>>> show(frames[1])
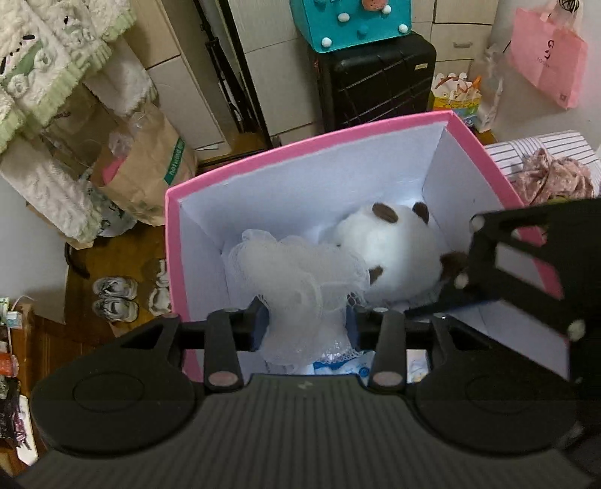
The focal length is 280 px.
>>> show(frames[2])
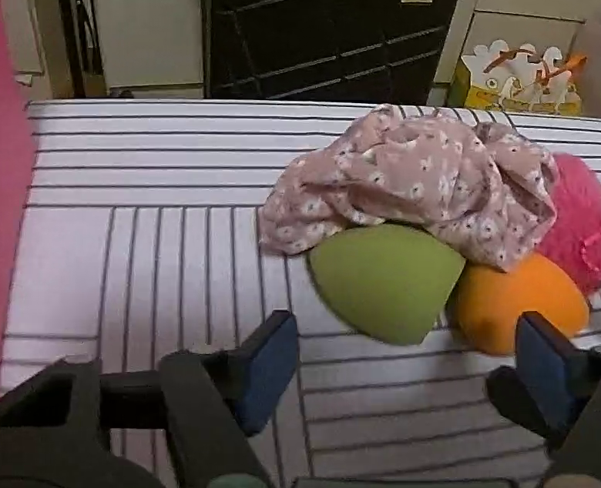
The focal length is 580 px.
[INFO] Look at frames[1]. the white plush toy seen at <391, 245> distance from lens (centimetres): 16.8
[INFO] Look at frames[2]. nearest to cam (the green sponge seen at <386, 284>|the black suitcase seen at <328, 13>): green sponge
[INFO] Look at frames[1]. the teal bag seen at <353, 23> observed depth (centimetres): 53.2
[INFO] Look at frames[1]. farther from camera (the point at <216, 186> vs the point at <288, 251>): point at <216, 186>
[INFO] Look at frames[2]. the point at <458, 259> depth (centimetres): 18.5
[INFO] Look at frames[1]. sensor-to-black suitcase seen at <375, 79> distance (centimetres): 64.5
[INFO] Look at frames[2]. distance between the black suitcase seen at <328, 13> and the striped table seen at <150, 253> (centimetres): 57.5
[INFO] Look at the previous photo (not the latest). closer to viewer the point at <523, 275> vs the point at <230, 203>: point at <523, 275>
